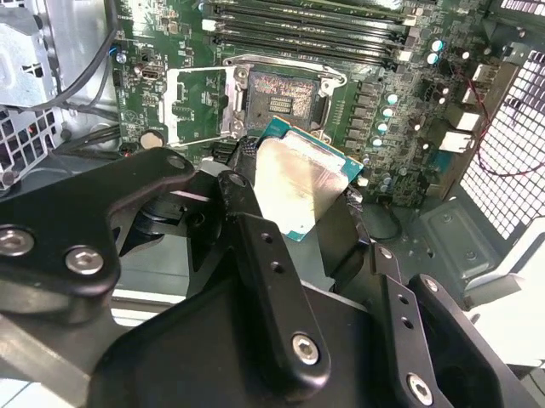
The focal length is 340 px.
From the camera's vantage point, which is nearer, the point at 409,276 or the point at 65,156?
the point at 409,276

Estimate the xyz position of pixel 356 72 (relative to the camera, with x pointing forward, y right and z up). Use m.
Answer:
(0.276, 0.070, 0.107)

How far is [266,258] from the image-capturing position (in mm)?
79

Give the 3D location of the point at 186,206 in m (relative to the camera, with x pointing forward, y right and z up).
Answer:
(0.103, -0.026, -0.001)

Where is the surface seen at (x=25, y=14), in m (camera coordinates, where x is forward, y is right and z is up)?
(0.207, -0.152, 0.117)

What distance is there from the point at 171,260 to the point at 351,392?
206 mm

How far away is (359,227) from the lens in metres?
0.13

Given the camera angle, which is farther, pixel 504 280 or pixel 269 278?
pixel 504 280

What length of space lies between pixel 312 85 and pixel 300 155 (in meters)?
0.16

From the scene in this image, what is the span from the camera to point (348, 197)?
0.15 meters

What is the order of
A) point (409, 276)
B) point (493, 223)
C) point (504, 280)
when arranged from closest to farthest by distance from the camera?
point (504, 280)
point (493, 223)
point (409, 276)

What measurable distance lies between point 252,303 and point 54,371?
3.6 cm

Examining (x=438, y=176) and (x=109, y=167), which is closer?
(x=109, y=167)

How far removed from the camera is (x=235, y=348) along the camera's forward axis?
0.209ft

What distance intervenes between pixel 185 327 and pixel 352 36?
261mm

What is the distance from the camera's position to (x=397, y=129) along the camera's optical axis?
30.4 cm

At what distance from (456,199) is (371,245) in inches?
8.45

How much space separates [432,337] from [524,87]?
0.723 ft

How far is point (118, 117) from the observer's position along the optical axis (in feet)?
1.00

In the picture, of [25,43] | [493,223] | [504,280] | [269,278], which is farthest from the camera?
[493,223]

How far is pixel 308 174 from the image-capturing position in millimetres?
143

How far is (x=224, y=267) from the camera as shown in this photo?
0.296 feet

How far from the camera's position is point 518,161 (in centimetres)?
23.1
